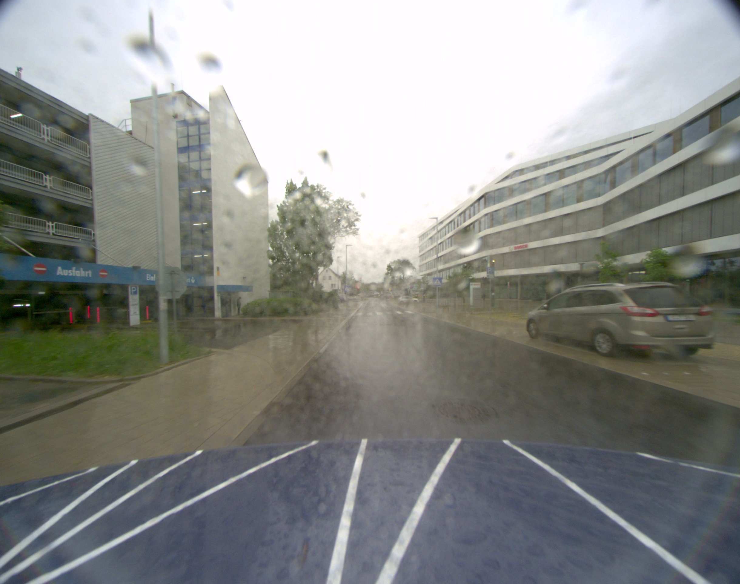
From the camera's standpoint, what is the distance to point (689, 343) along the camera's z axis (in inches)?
215

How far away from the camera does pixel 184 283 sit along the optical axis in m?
7.99

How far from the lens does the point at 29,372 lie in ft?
17.1

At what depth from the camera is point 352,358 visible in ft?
25.1

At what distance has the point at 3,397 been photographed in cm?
444

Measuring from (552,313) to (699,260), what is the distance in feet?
97.8

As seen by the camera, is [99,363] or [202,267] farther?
[202,267]

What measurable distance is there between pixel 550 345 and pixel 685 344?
9.69ft

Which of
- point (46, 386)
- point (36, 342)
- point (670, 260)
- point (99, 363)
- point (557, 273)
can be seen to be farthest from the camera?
point (557, 273)

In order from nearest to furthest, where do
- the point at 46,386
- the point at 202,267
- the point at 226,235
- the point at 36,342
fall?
the point at 46,386 → the point at 36,342 → the point at 202,267 → the point at 226,235

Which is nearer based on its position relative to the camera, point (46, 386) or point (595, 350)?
point (46, 386)

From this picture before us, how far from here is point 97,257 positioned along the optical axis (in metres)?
24.7

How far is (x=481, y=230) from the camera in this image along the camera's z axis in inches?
2336

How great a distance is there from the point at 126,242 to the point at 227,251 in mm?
7324

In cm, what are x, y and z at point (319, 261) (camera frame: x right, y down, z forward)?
(-542, -313, 2912)

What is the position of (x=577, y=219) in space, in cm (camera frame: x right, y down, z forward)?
(2965, -1028, 4058)

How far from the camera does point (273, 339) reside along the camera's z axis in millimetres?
11273

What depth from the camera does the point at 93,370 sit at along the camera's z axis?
17.8ft

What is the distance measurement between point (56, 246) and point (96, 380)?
77.4ft

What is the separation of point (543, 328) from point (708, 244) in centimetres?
2647

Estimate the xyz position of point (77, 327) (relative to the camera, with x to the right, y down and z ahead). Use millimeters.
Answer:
(-18243, 2217, 16694)

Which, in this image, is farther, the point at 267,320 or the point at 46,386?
the point at 267,320

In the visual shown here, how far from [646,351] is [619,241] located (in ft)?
127
